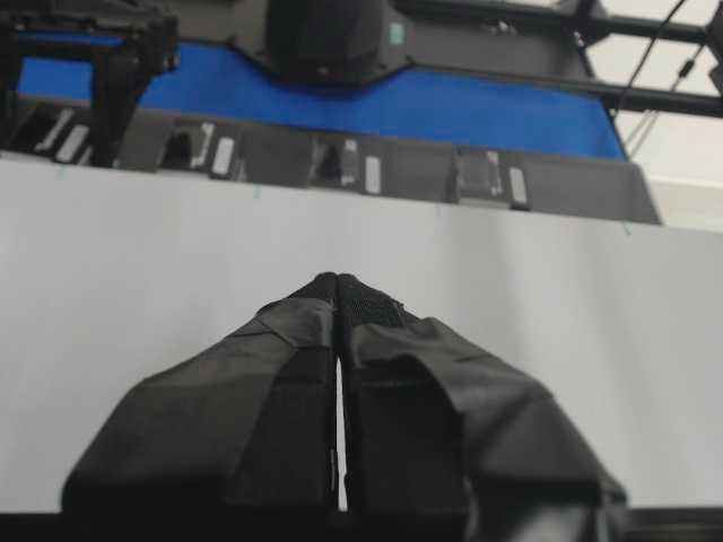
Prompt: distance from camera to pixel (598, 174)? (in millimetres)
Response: approximately 636 millimetres

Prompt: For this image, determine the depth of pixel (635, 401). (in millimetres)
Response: approximately 322 millimetres

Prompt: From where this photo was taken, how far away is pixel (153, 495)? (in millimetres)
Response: approximately 65 millimetres

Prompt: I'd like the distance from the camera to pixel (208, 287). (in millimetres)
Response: approximately 337 millimetres

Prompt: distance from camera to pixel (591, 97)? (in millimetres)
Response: approximately 807 millimetres

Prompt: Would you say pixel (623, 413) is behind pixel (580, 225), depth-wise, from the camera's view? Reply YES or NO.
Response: NO

